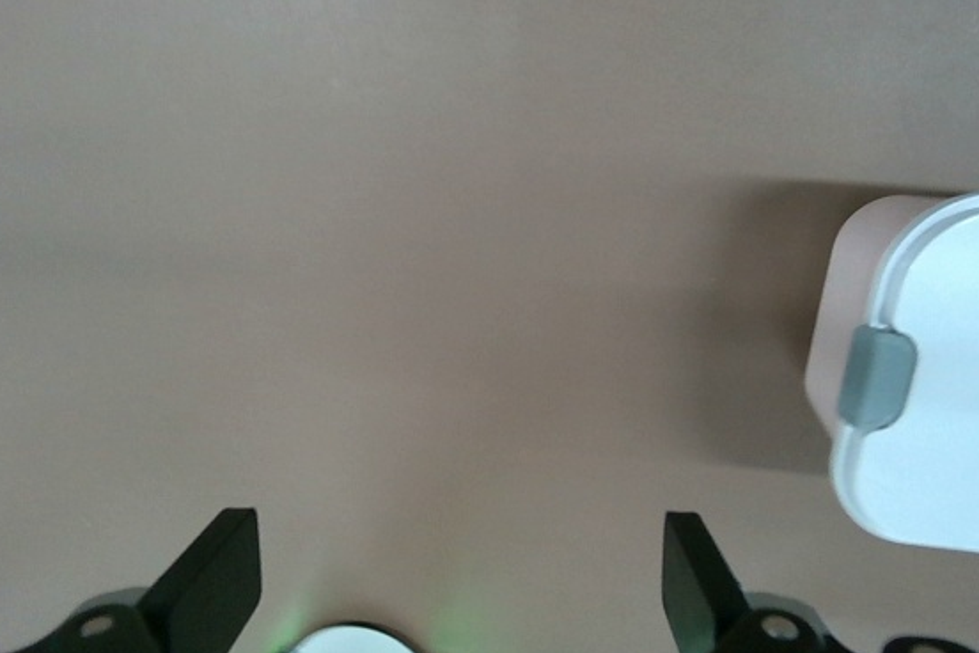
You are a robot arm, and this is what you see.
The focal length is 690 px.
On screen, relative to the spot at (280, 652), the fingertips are higher.
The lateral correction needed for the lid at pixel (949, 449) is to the right.
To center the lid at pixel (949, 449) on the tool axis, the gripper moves 293 millimetres right and 64 millimetres down.
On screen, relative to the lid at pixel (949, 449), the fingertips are lower.
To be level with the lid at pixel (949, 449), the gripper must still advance 264 millimetres.
